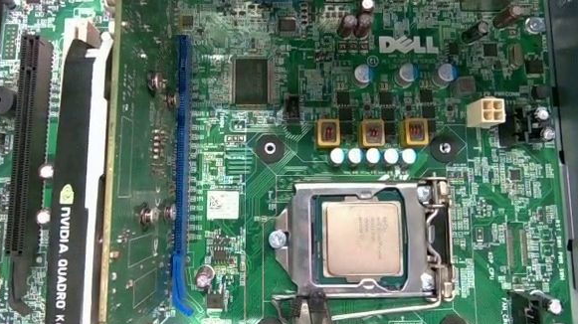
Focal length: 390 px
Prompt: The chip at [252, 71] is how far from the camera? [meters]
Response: 0.170 meters.

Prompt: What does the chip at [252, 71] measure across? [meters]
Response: 0.015 meters.

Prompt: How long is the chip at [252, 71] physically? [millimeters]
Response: 20 millimeters.

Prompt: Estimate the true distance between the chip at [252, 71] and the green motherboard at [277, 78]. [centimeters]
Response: 1.1 centimeters.

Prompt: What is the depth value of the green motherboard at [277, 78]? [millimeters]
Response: 172 millimeters.

